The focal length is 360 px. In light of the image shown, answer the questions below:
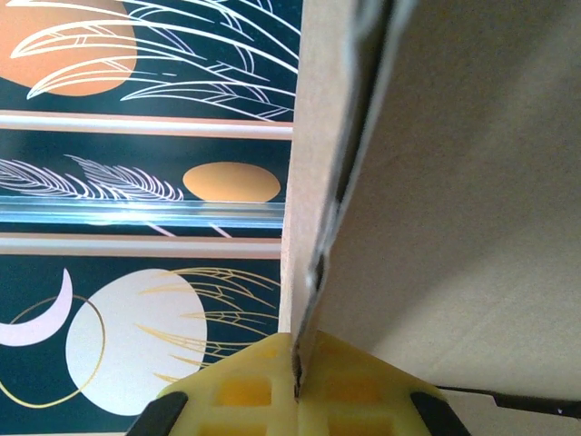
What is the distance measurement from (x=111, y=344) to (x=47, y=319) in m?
0.13

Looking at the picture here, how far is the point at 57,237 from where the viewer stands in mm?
720

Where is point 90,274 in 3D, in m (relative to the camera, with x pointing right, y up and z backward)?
(-0.392, -0.104, -0.697)

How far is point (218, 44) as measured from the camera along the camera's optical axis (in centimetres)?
38.6

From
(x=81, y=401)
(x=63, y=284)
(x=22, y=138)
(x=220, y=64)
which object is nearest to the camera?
(x=220, y=64)

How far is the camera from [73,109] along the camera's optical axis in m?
0.48

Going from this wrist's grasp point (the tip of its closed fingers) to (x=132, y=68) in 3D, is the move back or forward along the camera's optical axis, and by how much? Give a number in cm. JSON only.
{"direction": "forward", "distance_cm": 32.2}

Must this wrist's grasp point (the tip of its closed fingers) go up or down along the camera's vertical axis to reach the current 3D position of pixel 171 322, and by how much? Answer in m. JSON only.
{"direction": "down", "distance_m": 0.154}

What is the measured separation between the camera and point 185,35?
0.38m

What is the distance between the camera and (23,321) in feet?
2.15

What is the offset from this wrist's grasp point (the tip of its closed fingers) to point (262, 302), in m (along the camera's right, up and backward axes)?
(-0.055, -0.122, -0.601)

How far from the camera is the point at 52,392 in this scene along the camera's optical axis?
611 millimetres

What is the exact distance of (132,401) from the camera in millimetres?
615

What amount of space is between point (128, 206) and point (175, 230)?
108mm

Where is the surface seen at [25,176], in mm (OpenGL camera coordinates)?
(-477, 81, -640)

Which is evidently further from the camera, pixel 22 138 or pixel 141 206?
pixel 141 206

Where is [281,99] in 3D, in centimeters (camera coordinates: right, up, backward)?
(-1.1, 15.8, -46.3)

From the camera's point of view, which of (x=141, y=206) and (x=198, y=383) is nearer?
(x=198, y=383)

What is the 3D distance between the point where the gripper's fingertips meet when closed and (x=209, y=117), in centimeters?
45.6

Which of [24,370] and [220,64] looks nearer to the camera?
[220,64]

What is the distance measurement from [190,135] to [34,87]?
0.20 metres

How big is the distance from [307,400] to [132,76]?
46.1 centimetres

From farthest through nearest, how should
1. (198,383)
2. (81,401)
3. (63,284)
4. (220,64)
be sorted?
(63,284)
(81,401)
(220,64)
(198,383)

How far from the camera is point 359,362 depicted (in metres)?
0.07

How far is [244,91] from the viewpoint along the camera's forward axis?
1.478 ft

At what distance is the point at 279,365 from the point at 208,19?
37.6 cm

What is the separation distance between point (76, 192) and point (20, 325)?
0.26 meters
